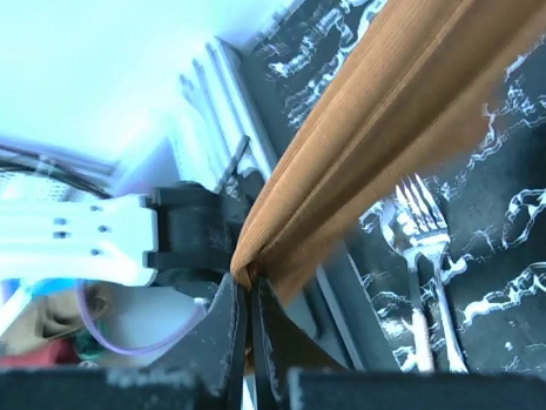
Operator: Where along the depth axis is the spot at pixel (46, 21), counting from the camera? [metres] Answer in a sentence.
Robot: The distance from the camera to the spot at pixel (46, 21) comes out to 0.516 metres.
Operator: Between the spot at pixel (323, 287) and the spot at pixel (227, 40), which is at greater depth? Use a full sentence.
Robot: Between the spot at pixel (323, 287) and the spot at pixel (227, 40), the greater distance from the camera belongs to the spot at pixel (227, 40).
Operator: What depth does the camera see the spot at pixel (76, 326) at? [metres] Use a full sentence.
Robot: In this image, the depth of the spot at pixel (76, 326) is roughly 0.644 metres.
